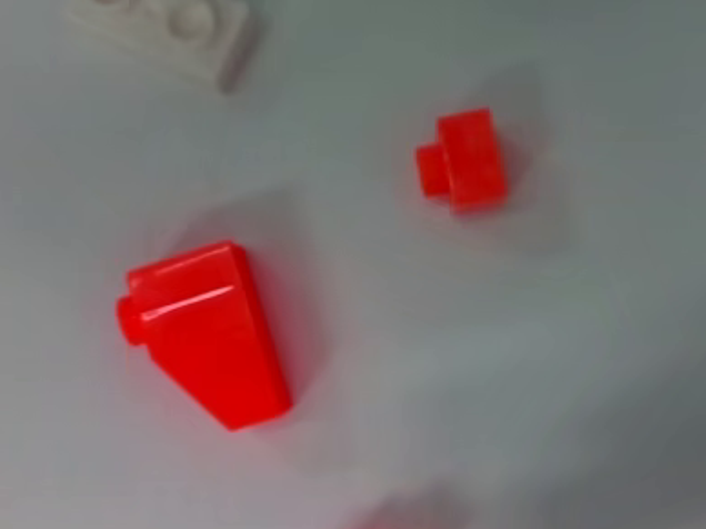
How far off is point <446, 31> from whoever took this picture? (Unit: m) 0.201 m
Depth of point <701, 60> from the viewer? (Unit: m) 0.198 m
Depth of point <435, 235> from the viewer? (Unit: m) 0.200 m
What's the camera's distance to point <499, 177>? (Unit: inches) 7.3 in
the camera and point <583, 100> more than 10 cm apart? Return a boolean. True
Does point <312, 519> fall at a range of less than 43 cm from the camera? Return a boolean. True
